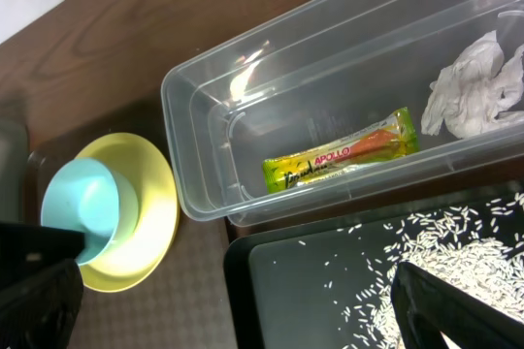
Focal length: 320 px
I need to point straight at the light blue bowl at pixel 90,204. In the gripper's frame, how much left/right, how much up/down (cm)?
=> left 17.9 / down 12.6
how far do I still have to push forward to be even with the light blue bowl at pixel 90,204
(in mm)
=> 267
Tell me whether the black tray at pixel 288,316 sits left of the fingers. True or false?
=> False.
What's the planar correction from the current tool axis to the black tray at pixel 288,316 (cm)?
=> right 5.1 / down 17.2
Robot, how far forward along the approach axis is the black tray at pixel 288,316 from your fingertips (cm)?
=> 13.9
